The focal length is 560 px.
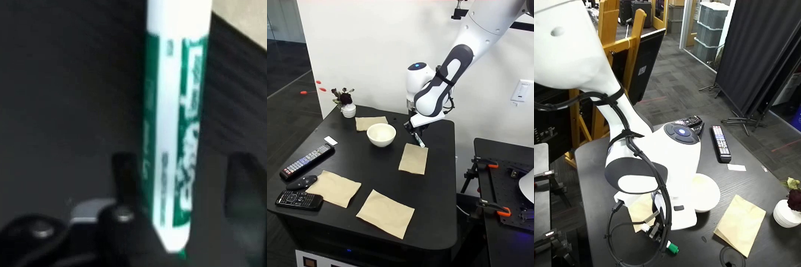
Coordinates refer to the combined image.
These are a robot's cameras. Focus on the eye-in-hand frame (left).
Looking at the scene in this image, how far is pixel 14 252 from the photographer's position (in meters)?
0.11

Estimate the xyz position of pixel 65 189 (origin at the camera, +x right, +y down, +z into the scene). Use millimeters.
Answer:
(-24, 20, 197)

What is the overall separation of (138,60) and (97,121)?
25 mm

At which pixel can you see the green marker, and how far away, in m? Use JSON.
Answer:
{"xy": [176, 111], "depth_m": 0.160}

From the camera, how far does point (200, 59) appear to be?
0.16m

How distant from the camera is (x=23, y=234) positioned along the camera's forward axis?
115 mm

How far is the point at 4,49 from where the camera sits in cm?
17.8

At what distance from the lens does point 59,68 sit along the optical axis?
18.0 cm

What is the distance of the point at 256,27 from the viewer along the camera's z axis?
0.563 feet

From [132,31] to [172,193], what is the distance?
2.02 inches

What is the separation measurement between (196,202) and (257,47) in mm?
57

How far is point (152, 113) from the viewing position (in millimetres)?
164

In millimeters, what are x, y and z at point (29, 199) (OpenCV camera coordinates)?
(-38, 24, 200)

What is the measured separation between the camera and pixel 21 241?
113 mm
